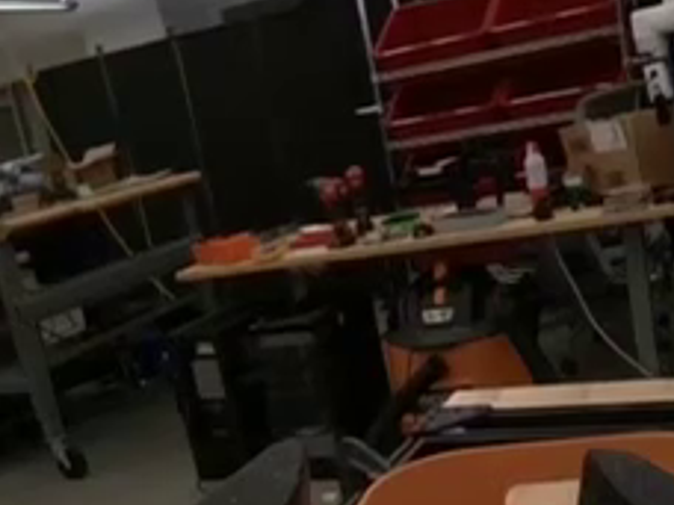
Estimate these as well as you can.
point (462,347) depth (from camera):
2.796 m
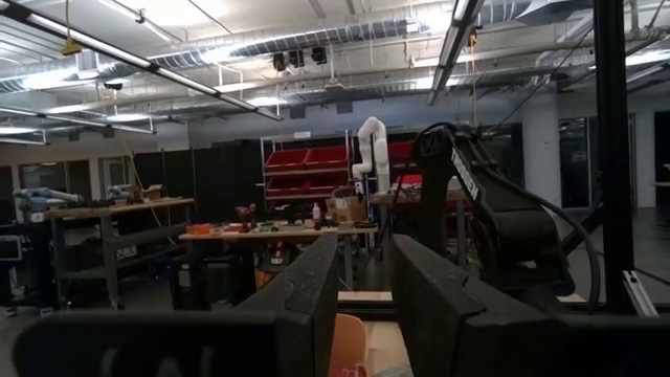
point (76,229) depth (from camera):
3.292 m
